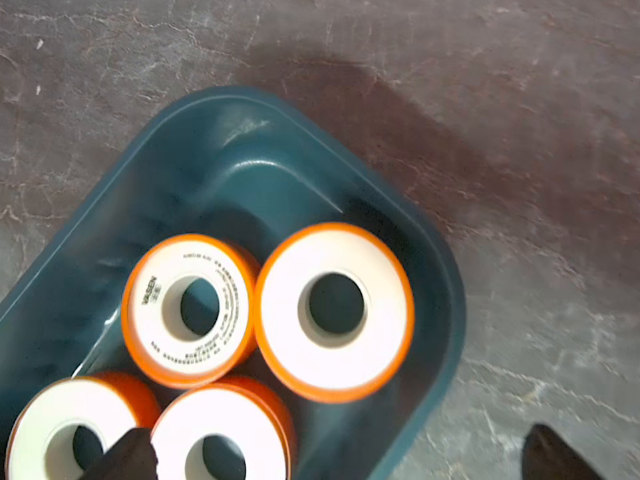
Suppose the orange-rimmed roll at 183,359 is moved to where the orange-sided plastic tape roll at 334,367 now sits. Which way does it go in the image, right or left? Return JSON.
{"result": "right"}
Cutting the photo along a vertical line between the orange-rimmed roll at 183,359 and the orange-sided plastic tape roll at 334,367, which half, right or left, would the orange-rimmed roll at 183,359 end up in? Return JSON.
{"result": "left"}
